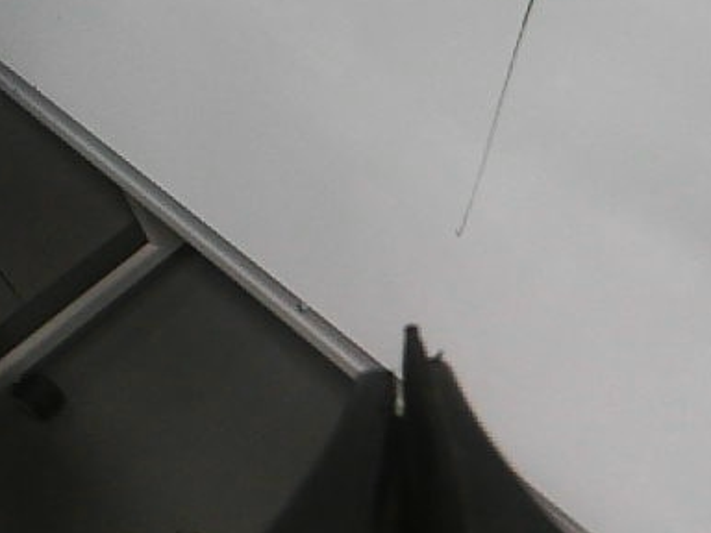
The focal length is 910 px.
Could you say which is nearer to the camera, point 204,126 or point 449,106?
point 449,106

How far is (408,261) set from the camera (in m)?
0.433

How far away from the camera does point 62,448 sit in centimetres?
127.0

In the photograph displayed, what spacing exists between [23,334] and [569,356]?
1.045 m

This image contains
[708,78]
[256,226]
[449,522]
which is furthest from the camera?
[256,226]

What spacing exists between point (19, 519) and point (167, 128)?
858 millimetres

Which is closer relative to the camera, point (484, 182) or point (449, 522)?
point (449, 522)

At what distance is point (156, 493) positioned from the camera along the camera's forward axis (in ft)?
3.997

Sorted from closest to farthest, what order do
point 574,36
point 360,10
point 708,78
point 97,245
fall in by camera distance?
point 708,78
point 574,36
point 360,10
point 97,245

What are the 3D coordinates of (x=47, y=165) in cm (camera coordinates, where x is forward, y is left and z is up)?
(111.7, 37.2, 12.3)

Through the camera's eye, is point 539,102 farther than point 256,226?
No

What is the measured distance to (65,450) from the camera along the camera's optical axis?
1.268 metres

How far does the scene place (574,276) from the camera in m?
0.373

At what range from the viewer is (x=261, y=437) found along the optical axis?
1.241 meters

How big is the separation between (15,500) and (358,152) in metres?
0.978

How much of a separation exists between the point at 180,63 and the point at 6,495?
0.911 meters

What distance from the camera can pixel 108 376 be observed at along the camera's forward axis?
4.346ft

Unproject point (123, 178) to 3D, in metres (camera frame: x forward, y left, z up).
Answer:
(0.559, 0.141, 0.054)

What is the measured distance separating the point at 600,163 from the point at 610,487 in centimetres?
13.8

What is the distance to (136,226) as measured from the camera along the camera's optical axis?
51.60 inches

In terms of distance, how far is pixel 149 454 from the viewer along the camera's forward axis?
4.101ft

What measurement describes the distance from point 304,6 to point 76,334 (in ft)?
3.227

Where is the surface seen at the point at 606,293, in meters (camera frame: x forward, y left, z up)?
(0.365, -0.101, -0.011)
